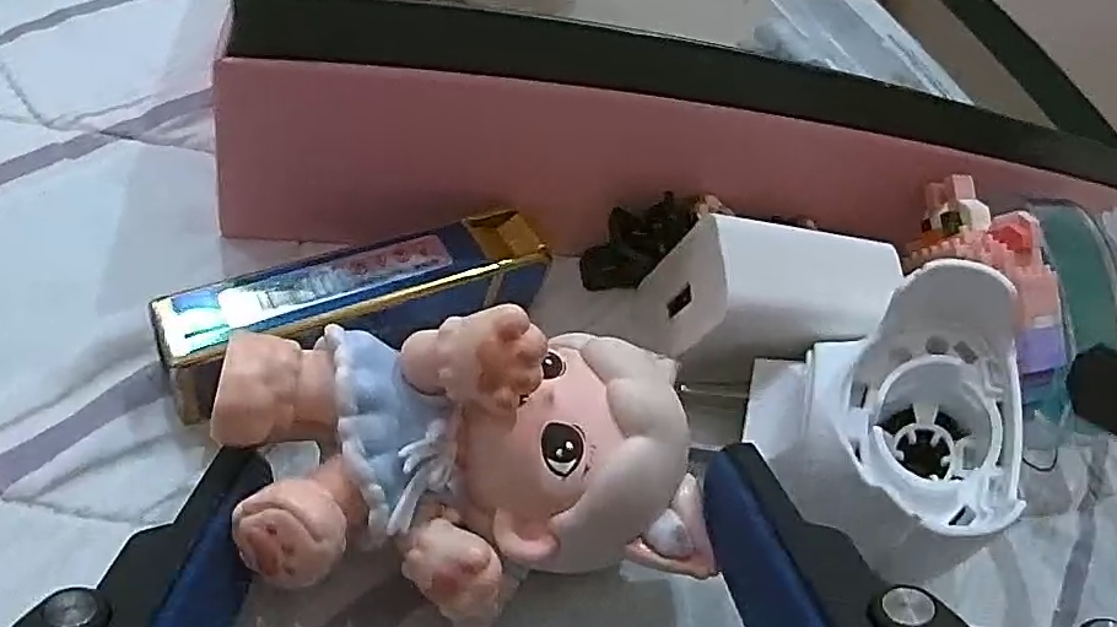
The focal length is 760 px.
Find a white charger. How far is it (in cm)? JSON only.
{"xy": [759, 286], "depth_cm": 13.4}
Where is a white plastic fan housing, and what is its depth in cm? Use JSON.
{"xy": [931, 421], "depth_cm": 11.7}
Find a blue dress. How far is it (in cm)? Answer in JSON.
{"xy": [383, 419], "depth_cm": 9.9}
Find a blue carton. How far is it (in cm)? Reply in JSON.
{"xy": [354, 298], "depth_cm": 13.4}
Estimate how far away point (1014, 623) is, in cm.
12.7
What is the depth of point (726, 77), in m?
0.148
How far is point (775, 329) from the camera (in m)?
0.135
